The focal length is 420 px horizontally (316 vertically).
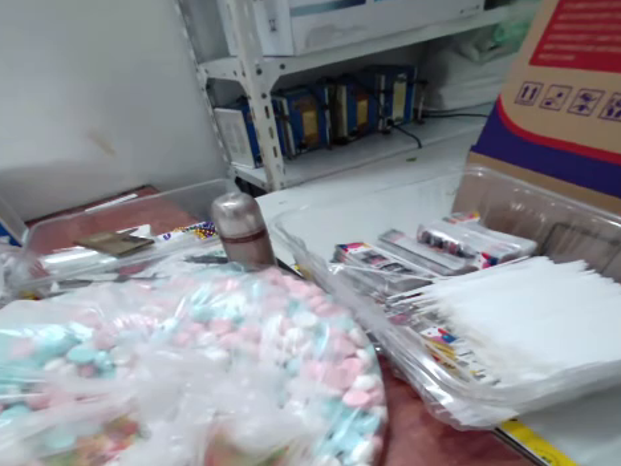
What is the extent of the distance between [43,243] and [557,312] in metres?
0.869

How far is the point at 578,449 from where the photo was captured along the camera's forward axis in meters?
0.359

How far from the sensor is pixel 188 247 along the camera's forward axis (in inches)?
29.25

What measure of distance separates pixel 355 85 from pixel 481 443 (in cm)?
110.6

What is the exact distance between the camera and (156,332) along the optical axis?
1.352 feet

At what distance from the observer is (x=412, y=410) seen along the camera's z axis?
401mm

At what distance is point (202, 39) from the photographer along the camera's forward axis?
104.8cm

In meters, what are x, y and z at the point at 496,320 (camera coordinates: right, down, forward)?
(0.195, 0.124, 0.451)

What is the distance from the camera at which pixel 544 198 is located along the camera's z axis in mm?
599

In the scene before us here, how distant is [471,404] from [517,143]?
0.493 metres

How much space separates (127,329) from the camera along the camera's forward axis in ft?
1.348

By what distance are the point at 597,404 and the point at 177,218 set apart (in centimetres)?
80.8

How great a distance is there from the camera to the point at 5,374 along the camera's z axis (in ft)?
1.118

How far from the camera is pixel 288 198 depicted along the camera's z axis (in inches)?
37.59

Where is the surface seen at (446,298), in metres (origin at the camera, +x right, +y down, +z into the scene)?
(0.163, 0.107, 0.518)

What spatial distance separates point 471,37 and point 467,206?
2.689 feet

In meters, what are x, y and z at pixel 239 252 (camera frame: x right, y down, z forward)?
(-0.095, 0.035, 0.553)
